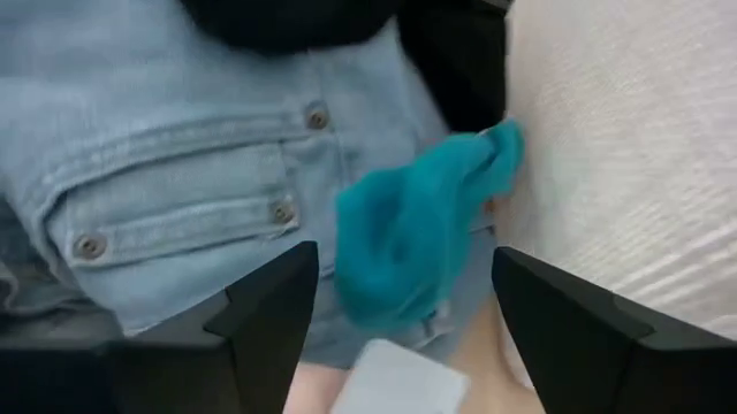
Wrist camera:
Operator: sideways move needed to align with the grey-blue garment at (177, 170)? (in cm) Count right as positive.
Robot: -8.6
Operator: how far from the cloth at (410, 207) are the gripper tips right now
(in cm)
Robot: 2.9
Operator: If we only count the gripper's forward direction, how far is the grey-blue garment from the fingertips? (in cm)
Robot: 4.8
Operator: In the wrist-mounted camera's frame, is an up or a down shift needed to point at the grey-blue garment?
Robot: up
